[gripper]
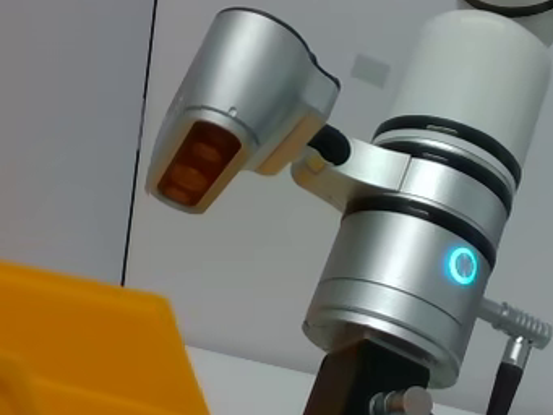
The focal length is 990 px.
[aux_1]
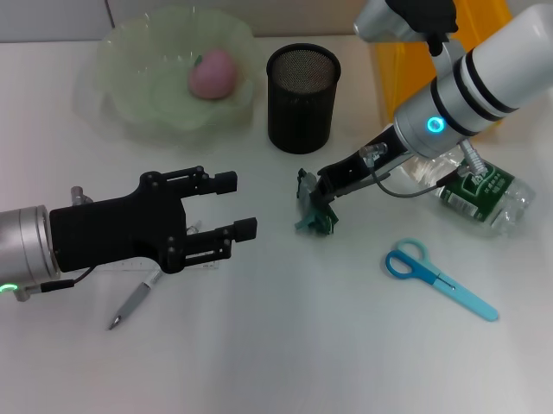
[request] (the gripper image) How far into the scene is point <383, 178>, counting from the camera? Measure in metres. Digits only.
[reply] 0.395
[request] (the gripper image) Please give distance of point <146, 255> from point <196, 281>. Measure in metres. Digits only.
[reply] 0.052
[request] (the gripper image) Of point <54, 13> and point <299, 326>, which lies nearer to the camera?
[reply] point <54, 13>
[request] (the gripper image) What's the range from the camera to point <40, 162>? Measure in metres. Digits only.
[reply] 0.741
